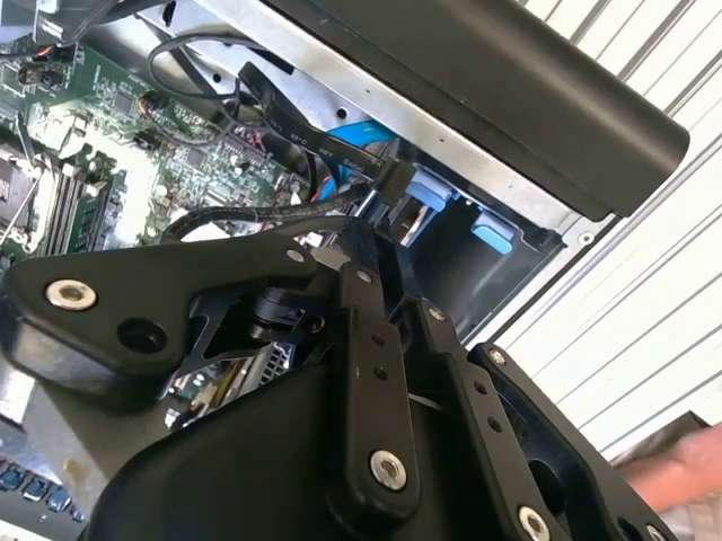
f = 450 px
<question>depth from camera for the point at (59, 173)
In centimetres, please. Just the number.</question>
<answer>33.4</answer>
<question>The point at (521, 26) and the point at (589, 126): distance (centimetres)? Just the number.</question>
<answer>3.7</answer>
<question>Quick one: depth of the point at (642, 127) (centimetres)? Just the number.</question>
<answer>13.8</answer>
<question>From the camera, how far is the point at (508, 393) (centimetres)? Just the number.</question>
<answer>10.9</answer>
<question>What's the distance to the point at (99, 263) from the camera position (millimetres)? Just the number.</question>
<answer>78</answer>
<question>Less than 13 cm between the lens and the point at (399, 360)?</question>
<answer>Yes</answer>
